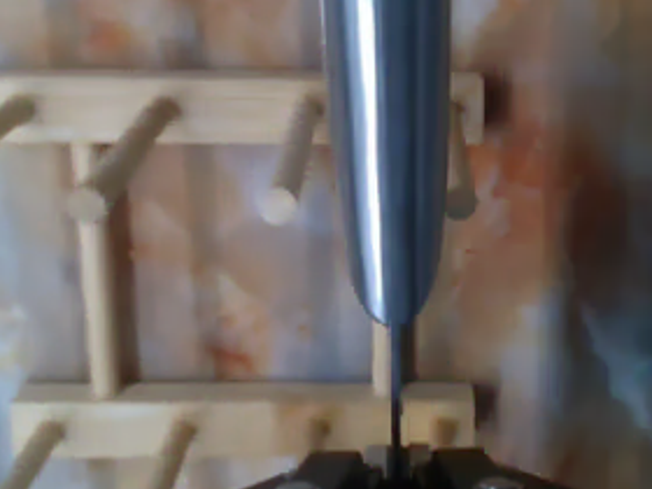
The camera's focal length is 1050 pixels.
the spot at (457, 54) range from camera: 33 cm.
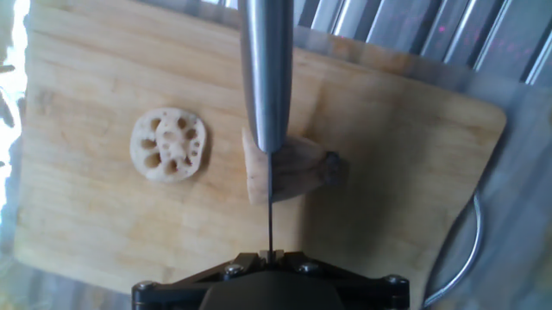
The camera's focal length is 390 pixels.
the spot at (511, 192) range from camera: 30 cm.
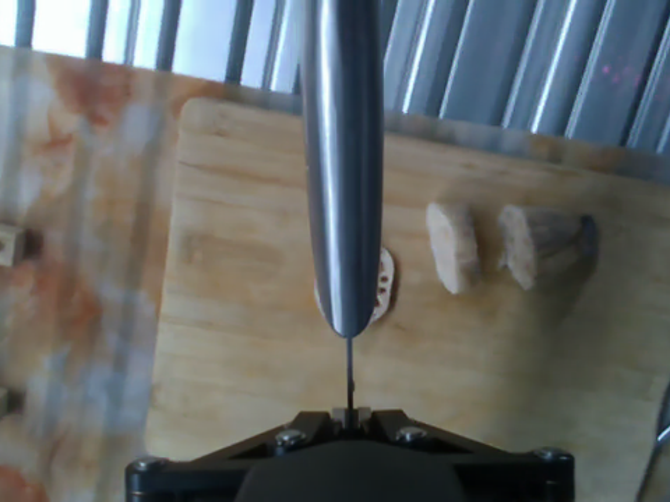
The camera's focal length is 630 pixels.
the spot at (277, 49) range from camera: 37 cm.
